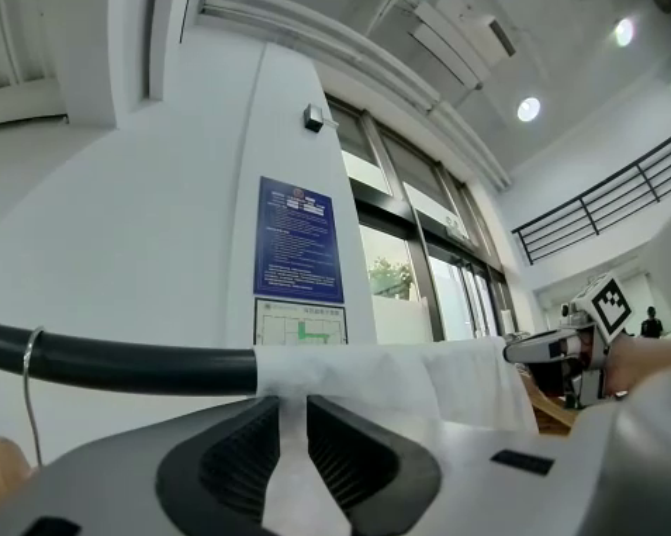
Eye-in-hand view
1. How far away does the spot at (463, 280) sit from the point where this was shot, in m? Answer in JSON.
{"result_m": 2.191}
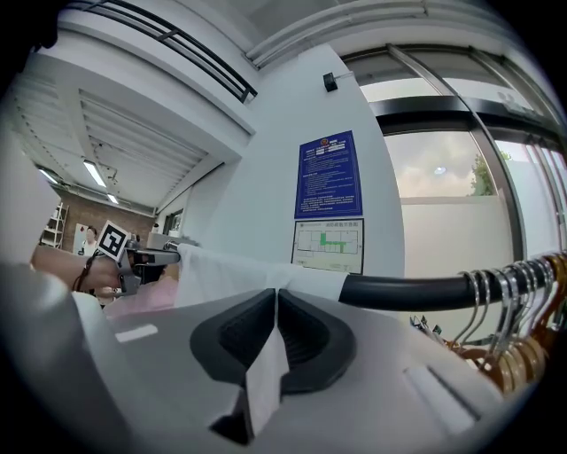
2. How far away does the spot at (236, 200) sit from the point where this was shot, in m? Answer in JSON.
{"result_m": 0.974}
